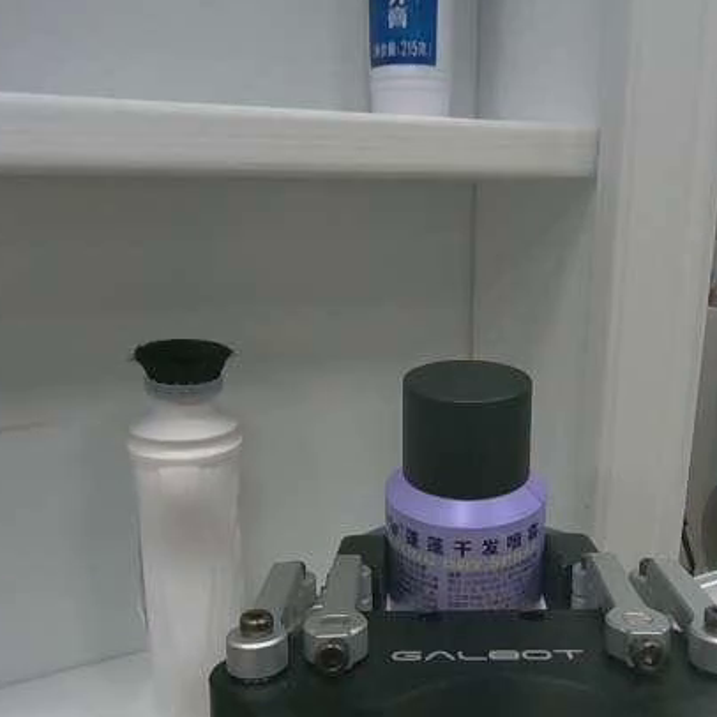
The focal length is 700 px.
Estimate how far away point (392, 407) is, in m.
0.317
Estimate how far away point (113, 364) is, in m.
0.267
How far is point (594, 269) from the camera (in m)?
0.245
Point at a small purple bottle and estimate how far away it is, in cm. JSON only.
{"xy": [467, 505], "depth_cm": 17.9}
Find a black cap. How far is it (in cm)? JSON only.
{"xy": [172, 362], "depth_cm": 24.8}
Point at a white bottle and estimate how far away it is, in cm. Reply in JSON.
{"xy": [184, 447], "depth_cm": 24.7}
